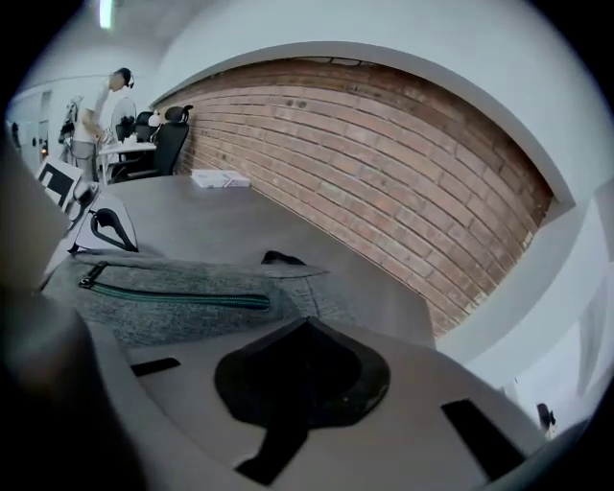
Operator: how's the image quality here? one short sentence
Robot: It's a wide fisheye view with dark corners and a slightly soft picture.
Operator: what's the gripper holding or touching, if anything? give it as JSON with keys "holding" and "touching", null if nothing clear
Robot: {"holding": null, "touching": null}
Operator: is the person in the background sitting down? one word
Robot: No
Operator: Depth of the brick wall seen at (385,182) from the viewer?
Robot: The distance between the lens and the brick wall seen at (385,182) is 43.0 centimetres.
